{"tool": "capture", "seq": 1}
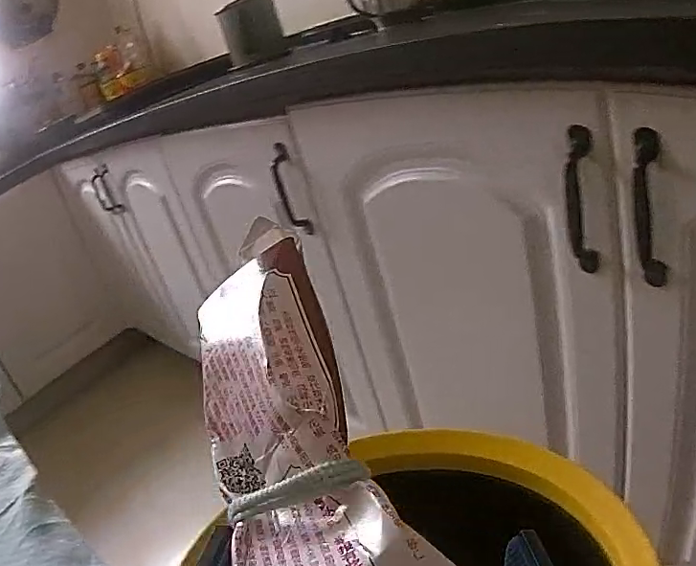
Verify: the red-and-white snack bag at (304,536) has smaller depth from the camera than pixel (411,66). Yes
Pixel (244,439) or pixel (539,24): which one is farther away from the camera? Looks like pixel (539,24).
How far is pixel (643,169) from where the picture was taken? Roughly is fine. That's 375 mm.
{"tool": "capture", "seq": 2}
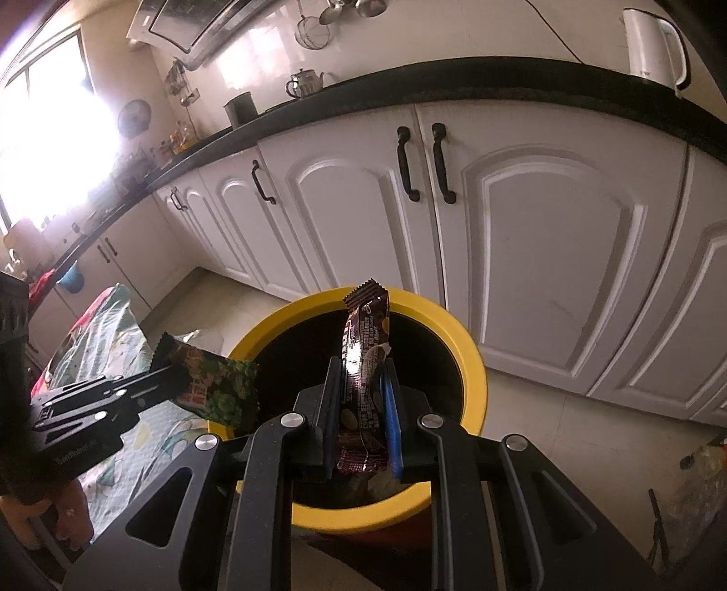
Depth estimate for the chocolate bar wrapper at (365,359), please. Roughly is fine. That's 112 mm.
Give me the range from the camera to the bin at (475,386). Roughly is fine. 216 mm from the camera.
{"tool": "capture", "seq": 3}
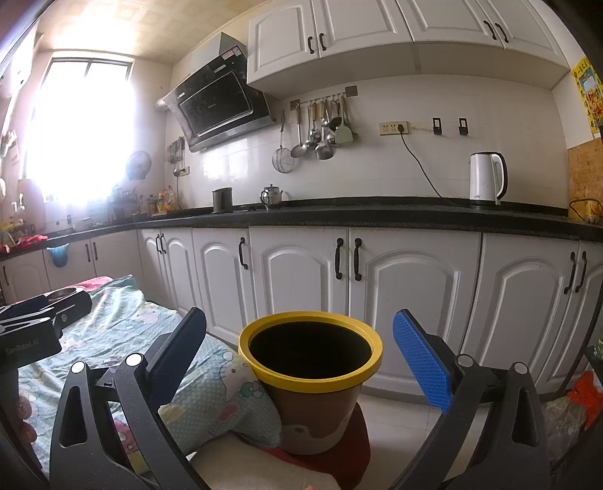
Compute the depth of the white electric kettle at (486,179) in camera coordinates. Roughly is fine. Around 685 mm.
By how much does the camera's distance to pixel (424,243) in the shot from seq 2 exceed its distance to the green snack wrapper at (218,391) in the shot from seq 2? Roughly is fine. That's about 343 mm.
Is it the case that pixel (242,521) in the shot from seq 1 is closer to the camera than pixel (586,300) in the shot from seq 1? Yes
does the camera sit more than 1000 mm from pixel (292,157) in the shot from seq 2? No
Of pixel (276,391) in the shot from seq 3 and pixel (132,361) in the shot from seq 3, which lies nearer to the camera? Closer: pixel (132,361) in the shot from seq 3
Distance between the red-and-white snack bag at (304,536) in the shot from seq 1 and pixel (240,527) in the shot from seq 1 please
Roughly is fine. I get 15 mm.
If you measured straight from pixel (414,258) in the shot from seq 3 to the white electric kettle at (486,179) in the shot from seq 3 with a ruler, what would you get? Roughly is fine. Close to 552 mm.
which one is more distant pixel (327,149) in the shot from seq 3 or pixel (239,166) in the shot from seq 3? It would be pixel (239,166) in the shot from seq 3.
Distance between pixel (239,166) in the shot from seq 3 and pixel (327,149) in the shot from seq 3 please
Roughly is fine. They're about 695 mm apart.
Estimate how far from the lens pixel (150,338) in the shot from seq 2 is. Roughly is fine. Somewhere near 1340 mm.
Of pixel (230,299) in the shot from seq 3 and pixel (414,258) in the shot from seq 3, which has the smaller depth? Pixel (414,258) in the shot from seq 3 is nearer.
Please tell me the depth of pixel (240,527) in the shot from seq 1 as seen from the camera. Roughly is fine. Roughly 107 mm.
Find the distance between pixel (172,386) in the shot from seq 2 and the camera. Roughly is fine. 136 mm from the camera.
